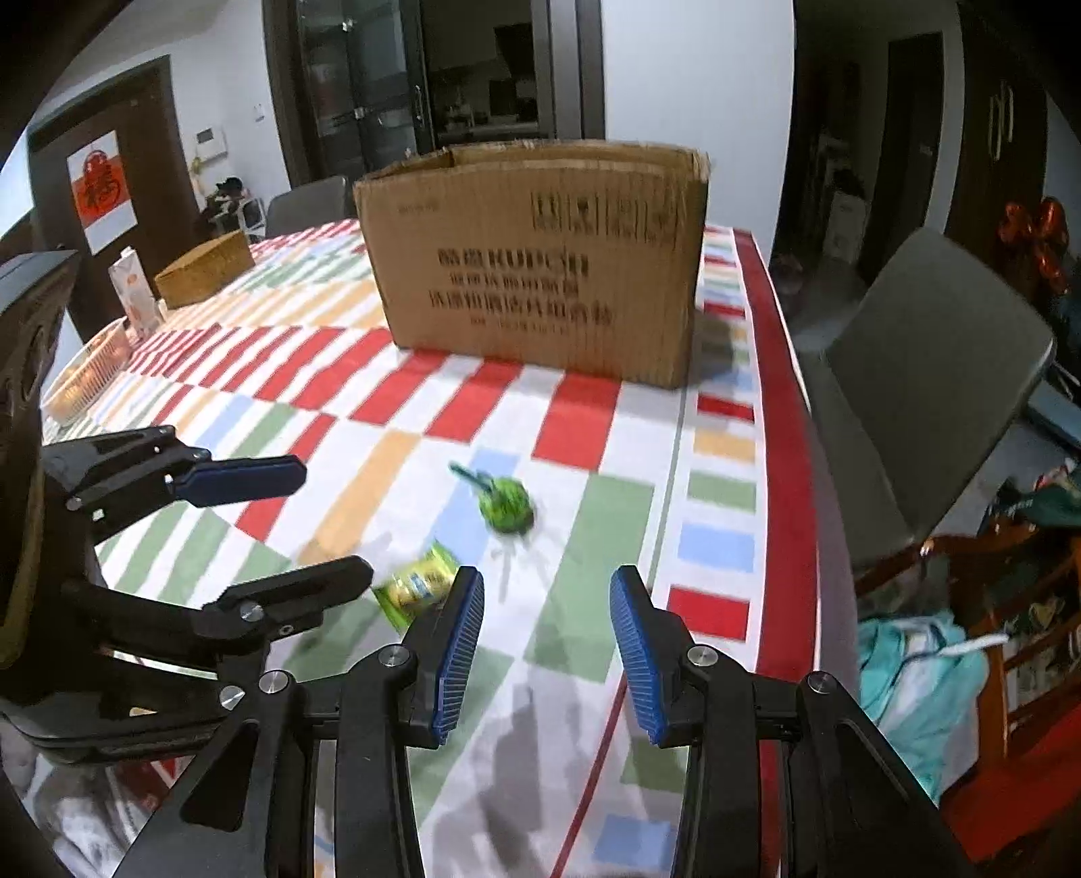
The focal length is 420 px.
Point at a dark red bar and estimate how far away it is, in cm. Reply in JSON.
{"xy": [580, 416], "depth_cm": 26.4}
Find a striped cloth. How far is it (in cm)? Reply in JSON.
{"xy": [688, 485], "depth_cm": 22.3}
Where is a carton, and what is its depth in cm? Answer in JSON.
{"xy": [546, 254], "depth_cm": 22.4}
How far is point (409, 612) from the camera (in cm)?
17.4
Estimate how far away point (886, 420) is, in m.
0.510
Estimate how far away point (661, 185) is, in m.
0.170
